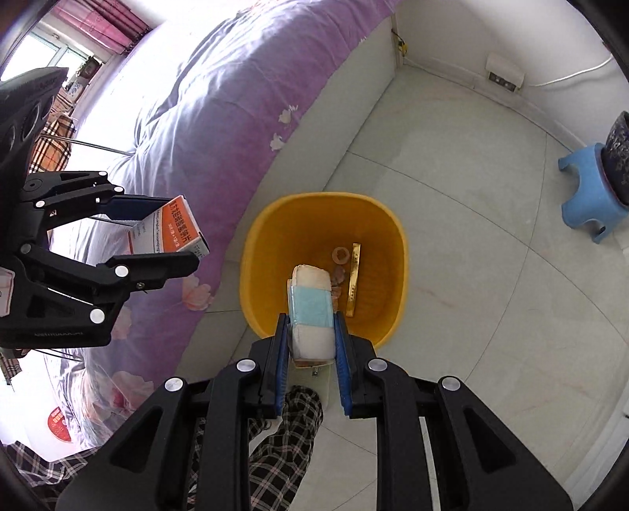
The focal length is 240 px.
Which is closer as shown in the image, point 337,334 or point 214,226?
point 337,334

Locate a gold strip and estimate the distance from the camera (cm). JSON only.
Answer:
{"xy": [354, 279], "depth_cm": 48.4}

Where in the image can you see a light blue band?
[310, 310]

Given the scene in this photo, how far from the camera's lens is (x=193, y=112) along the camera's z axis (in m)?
0.265

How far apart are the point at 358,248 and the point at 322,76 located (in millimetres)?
348

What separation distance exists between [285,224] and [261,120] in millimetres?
166

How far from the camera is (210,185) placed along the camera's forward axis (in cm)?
30.6

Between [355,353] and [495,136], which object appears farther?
[495,136]

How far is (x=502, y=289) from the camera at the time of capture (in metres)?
0.522

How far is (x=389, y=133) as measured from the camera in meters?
0.684

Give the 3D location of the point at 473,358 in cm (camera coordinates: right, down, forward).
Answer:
(44.0, 27.5, 52.0)

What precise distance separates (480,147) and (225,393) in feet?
2.855

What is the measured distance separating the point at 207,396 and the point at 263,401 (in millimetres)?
20

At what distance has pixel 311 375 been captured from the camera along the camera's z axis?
594 mm

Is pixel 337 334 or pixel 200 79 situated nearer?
pixel 337 334

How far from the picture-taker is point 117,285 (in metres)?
0.082

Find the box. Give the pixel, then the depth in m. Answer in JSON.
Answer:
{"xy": [172, 230], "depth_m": 0.127}

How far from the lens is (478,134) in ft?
1.945

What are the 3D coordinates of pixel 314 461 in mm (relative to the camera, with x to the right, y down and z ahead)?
(1, 673, 595)

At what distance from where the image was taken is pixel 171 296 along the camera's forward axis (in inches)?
12.53
